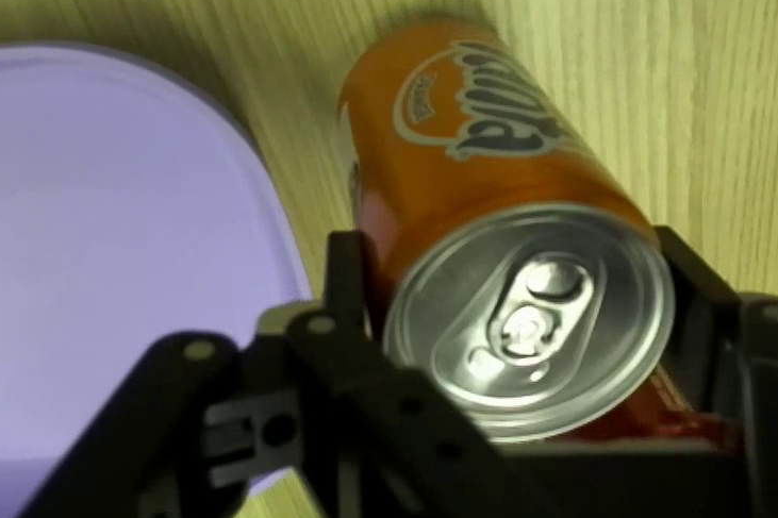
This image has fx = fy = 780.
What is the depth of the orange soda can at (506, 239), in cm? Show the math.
Real span: about 5.0 cm
Edges: (370, 267), (640, 212)
Span in the image = sqrt((640 - 370)^2 + (267 - 212)^2) = 276 px
Depth = focal length * real span / span in the image = 780 * 5.0 / 276 = 14.1 cm
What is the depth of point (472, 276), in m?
0.141
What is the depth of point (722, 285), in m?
0.138
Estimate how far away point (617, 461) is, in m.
0.092
